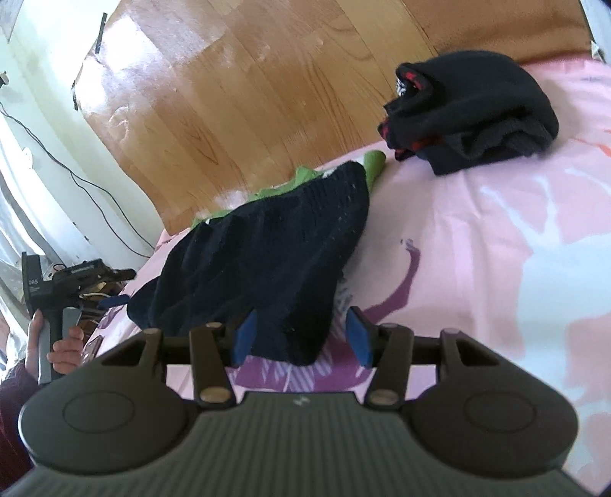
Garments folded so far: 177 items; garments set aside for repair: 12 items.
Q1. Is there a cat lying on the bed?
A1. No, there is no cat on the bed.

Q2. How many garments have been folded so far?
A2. So far, 177 items have been folded.

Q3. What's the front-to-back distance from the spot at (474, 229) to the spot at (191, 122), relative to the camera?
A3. I'd say 33.0 cm.

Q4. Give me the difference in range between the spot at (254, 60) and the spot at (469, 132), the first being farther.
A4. The spot at (254, 60) is farther by 18.7 cm.

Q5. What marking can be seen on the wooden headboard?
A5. The headboard has a wood grain look with plank-like strips.

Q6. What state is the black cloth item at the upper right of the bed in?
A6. Folded in a pile

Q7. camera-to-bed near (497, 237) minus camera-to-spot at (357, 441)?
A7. Depth difference is 13.4 cm.

